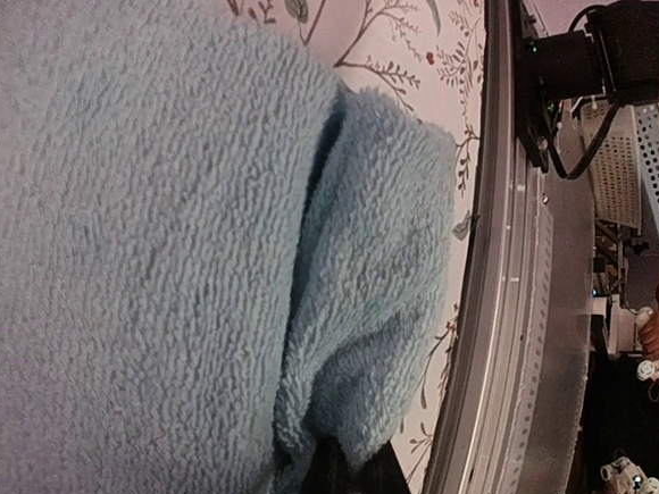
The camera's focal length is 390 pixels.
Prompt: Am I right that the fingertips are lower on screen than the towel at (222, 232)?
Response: yes

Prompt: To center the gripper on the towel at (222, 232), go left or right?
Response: left

